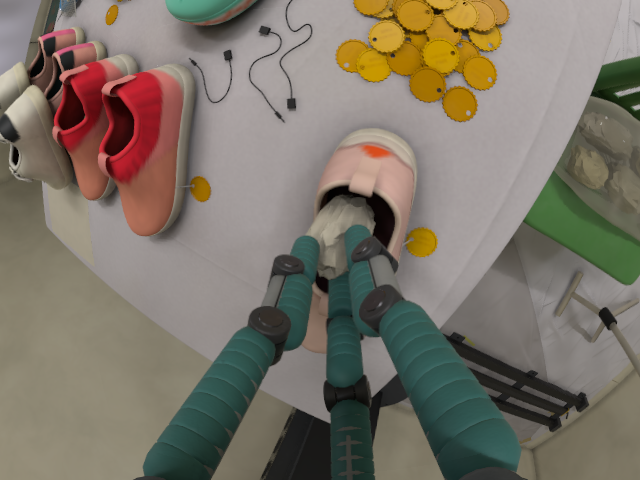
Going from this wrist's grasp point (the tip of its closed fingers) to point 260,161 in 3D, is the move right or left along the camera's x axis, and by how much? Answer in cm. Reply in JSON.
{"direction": "left", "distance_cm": 6.4}

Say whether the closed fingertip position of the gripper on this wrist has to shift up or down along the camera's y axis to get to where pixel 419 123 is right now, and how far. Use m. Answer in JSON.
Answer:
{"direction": "up", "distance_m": 0.107}

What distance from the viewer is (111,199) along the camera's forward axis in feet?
1.15

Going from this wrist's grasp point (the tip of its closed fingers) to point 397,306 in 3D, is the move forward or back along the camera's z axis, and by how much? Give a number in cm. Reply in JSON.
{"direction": "back", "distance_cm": 8.2}

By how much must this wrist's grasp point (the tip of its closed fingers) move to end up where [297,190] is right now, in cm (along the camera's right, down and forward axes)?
(-2.9, -5.9, 10.3)

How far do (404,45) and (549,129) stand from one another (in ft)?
0.45

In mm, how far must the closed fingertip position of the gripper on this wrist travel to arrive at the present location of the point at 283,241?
137

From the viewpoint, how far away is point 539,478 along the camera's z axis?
992 mm

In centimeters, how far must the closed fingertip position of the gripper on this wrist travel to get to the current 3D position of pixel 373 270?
5.3

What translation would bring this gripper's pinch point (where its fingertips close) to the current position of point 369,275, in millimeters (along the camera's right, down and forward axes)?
(11, 0, -53)

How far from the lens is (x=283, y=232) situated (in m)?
0.29

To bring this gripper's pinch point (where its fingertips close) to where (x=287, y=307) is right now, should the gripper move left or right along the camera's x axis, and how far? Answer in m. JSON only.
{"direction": "left", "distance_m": 0.021}

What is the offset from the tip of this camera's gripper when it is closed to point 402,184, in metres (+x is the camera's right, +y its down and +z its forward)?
(0.043, -0.048, 0.013)

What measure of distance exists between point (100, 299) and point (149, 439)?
0.69 metres

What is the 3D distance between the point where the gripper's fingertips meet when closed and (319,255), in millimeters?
11

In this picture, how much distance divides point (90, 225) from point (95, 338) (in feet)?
2.90

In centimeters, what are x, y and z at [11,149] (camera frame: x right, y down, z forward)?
(-40.5, -11.9, 22.6)

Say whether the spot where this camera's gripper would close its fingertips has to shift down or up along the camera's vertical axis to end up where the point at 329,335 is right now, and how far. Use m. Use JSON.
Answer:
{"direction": "down", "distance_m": 0.030}

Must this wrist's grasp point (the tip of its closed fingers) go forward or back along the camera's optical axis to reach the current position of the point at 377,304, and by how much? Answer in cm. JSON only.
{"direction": "back", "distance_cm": 7.7}

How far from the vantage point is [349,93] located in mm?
222
